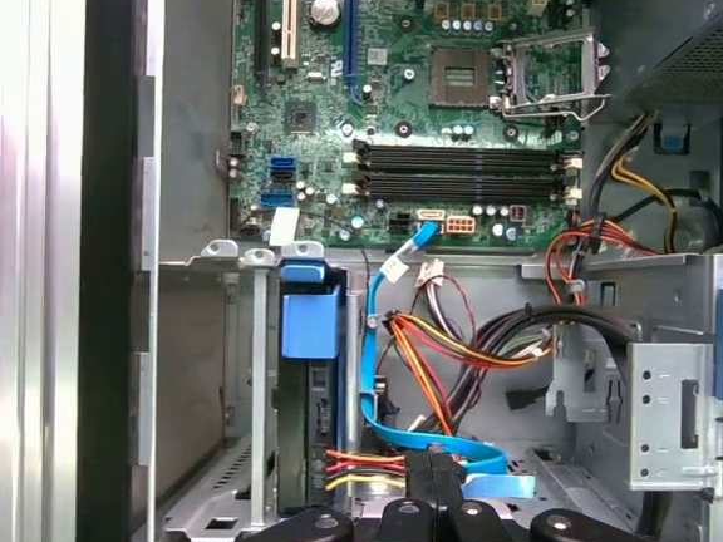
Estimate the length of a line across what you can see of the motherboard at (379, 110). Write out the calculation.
Physical size ≈ 23.5 cm
Endpoints: (232, 107), (574, 114)
Apparent size = √((574 - 232)² + (114 - 107)²) = 342 px
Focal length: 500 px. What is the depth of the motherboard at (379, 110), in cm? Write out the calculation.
Distance = focal length · physical size / apparent size = 500 · 23.5 / 342 = 34.4 cm
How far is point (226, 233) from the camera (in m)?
0.344
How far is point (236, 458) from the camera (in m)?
0.292
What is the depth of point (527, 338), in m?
0.339
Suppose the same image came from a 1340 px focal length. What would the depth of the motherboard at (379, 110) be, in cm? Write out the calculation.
Distance = focal length · physical size / apparent size = 1340 · 23.5 / 342 = 92.1 cm
